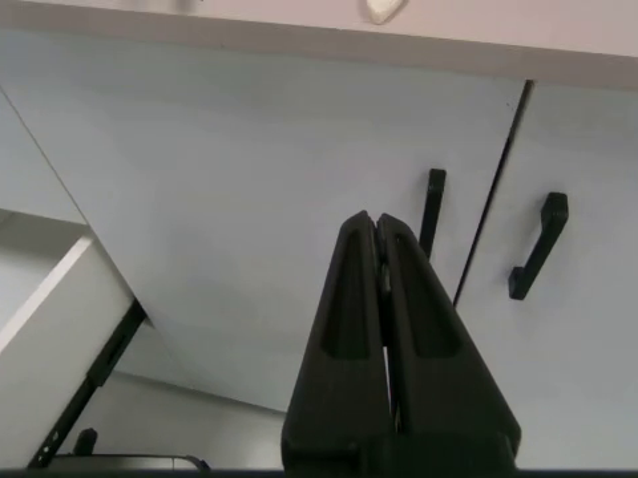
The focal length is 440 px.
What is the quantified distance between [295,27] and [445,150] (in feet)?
0.38

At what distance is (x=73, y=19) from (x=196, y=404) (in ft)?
2.52

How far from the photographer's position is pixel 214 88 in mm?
289

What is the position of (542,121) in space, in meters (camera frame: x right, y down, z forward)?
(0.128, -0.067, 0.242)

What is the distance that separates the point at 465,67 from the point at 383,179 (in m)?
0.10

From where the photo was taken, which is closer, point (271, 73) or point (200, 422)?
point (271, 73)

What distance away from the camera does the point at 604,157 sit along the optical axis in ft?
0.81

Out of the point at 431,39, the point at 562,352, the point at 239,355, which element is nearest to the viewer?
the point at 431,39

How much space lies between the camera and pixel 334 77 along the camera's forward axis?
0.845 ft

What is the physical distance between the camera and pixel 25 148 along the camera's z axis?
1.330 ft

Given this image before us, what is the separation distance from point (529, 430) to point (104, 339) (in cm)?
55.9

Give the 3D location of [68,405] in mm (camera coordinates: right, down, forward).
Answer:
(-294, 198, 538)

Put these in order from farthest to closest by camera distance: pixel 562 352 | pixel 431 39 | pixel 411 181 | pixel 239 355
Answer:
pixel 239 355 → pixel 562 352 → pixel 411 181 → pixel 431 39

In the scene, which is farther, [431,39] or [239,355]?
[239,355]

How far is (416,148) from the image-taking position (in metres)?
0.28

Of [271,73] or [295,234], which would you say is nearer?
[271,73]

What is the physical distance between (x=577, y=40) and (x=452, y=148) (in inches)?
3.35

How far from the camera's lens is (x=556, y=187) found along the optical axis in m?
0.27

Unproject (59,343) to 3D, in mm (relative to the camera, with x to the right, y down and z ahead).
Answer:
(-286, 116, 506)

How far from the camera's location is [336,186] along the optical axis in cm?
32.2

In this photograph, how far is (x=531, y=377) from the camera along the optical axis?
0.45 m

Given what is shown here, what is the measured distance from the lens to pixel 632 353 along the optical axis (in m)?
0.37
